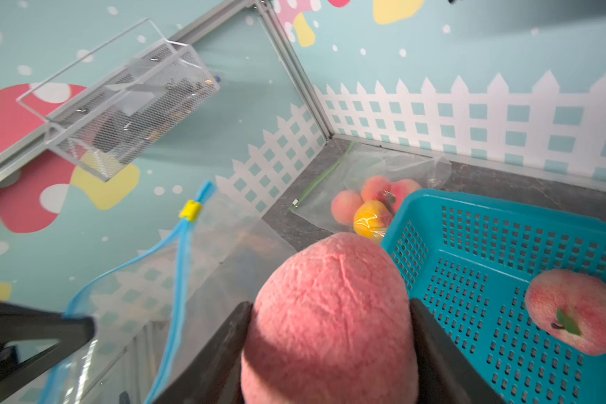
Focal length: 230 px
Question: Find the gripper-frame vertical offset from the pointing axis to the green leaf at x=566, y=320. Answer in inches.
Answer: Down: 5 inches.

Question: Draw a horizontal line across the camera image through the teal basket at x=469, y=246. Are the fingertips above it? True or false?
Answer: False.

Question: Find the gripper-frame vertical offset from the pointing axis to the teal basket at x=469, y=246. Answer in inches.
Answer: Down: 6 inches.

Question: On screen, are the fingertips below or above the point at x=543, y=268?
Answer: Below.

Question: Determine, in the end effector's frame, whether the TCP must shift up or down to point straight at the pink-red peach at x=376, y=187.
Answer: Down.

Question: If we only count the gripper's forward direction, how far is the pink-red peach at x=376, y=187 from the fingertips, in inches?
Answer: 14 inches.

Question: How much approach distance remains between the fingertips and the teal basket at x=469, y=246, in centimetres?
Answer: 22 centimetres.

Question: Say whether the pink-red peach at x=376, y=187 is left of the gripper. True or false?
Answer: False.

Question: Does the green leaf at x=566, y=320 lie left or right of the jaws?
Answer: Right.

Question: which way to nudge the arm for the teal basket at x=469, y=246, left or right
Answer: Right.

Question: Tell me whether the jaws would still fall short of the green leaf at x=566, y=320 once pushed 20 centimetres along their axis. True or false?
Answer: False.

